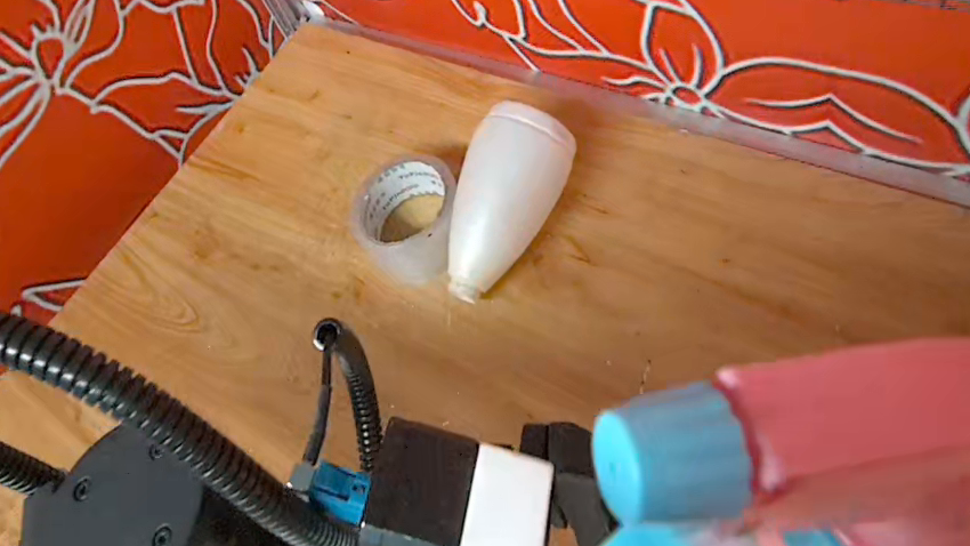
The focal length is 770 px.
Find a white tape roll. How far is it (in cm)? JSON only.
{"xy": [419, 176], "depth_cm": 66.3}
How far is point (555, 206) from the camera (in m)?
0.639
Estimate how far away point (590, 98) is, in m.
0.705
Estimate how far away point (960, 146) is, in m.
0.539
